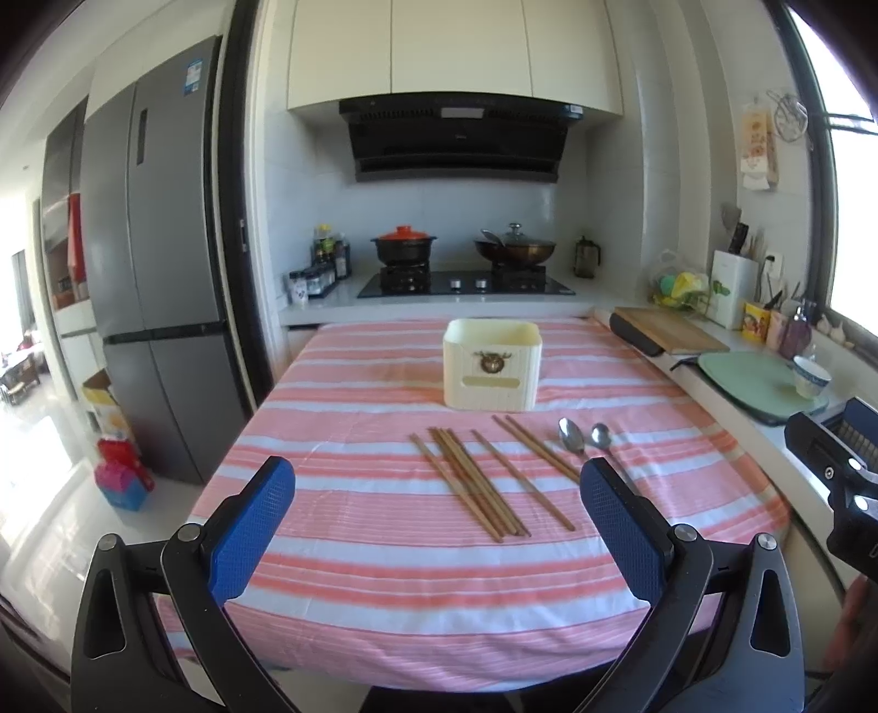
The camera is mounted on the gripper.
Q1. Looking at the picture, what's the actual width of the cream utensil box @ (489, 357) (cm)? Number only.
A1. 15.8

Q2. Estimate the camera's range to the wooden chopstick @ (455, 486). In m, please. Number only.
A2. 0.420

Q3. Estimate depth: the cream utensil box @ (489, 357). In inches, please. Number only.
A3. 21.0

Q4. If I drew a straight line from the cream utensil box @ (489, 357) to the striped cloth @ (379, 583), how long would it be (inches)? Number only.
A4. 14.4

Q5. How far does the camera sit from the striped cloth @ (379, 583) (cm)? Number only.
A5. 28.7

